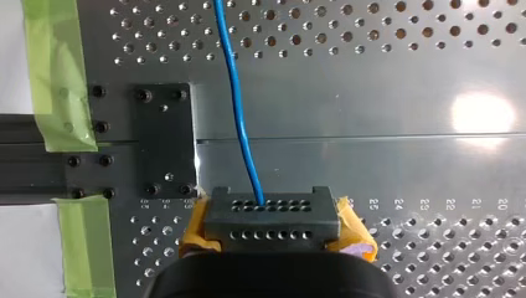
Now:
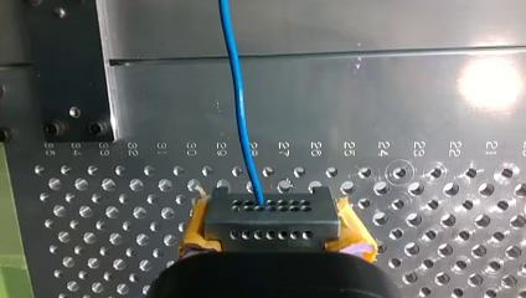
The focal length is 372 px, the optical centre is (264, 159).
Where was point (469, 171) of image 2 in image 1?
[461, 221]
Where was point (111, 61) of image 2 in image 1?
[197, 140]
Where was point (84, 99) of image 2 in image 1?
[177, 168]
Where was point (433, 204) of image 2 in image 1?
[437, 245]
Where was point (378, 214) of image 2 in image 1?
[397, 253]
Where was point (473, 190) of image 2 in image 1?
[465, 234]
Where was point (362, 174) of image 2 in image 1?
[384, 223]
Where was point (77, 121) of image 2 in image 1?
[170, 183]
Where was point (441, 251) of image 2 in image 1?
[444, 281]
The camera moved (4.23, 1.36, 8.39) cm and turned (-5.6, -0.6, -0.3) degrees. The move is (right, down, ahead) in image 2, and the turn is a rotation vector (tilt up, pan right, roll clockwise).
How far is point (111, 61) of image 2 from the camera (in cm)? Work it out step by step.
In image 1: (197, 140)
Lens distortion: small
Corrected for the turn = (197, 140) rotated by (5.6, 0.6, 0.3) degrees = (201, 103)
Disparity in x = 201 - 111 = 90 px
Pixels from centre = 201 - 264 = -63 px
Depth = (focal length × move right - pixels from centre × move ahead) / disparity = (372 × 4.23 - (-63) × 8.39) / 90 = (1573.56 - (-528.57)) / 90 = 2102.13 / 90 = 23.4 cm
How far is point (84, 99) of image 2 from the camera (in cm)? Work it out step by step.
In image 1: (177, 168)
Lens distortion: small
Corrected for the turn = (177, 168) rotated by (5.6, 0.6, 0.3) degrees = (181, 131)
Disparity in x = 181 - 84 = 97 px
Pixels from centre = 181 - 264 = -83 px
Depth = (focal length × move right - pixels from centre × move ahead) / disparity = (372 × 4.23 - (-83) × 8.39) / 97 = (1573.56 - (-696.37)) / 97 = 2269.93 / 97 = 23.4 cm
